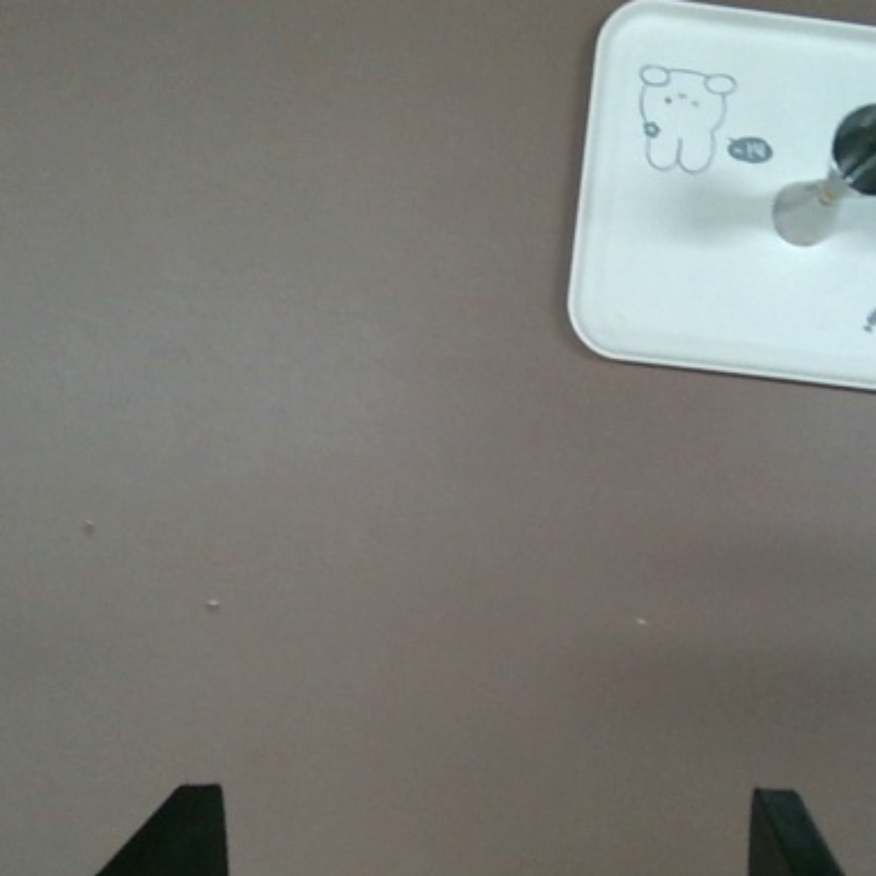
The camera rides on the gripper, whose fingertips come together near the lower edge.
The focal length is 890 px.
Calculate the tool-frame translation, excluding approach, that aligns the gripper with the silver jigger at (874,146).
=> Right 176 mm and up 218 mm.
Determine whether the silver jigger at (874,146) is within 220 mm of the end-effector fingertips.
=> Nope.
